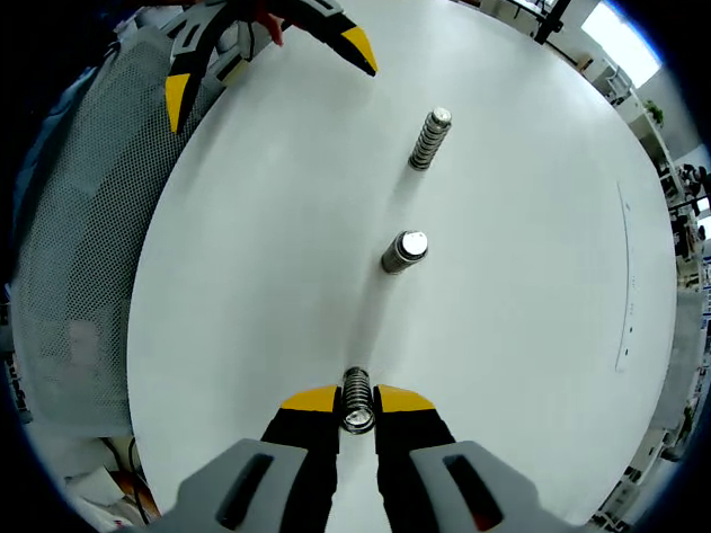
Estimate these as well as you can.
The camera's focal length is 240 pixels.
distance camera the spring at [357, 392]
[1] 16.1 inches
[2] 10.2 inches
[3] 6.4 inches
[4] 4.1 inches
4

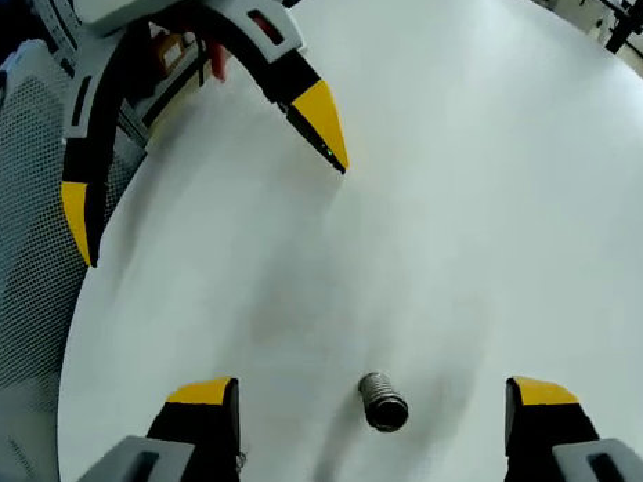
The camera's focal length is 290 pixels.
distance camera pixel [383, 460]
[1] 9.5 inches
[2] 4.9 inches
2

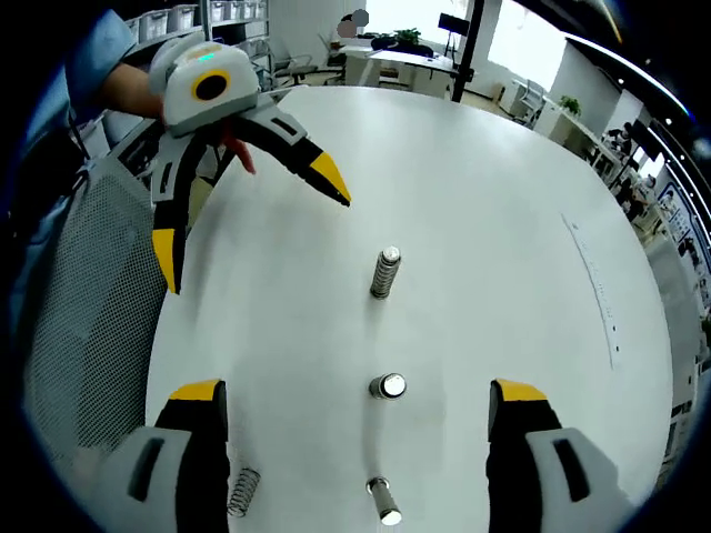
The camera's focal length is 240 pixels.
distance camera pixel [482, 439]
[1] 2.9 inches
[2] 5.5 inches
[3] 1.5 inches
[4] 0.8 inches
2

